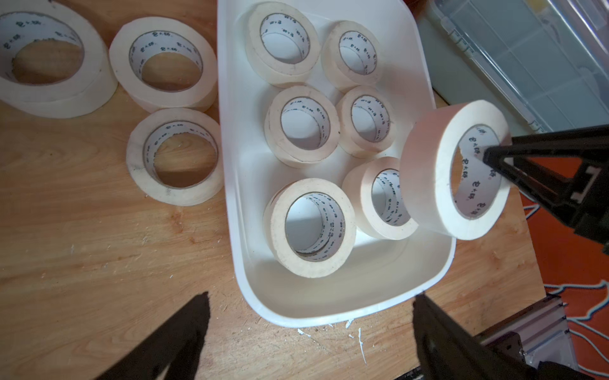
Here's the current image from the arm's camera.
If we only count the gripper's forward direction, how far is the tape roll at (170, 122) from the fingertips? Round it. 20cm
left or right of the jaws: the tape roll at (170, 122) left
